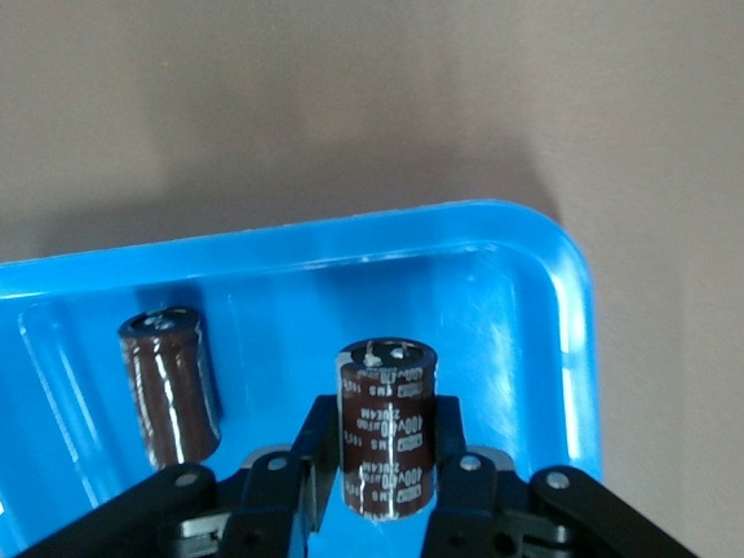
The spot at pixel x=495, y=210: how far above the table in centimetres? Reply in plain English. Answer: It's 3.3 cm up.
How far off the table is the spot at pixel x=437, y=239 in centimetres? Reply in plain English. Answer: It's 3.3 cm up.
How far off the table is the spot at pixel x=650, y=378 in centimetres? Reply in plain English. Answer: Its height is 0.0 cm.
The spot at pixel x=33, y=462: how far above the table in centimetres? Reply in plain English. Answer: Its height is 1.6 cm.
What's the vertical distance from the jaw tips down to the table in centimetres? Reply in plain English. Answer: The drop is 5.3 cm.
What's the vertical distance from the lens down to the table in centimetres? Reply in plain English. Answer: The camera is at 19.1 cm.
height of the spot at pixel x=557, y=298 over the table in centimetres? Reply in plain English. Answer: Its height is 3.4 cm.
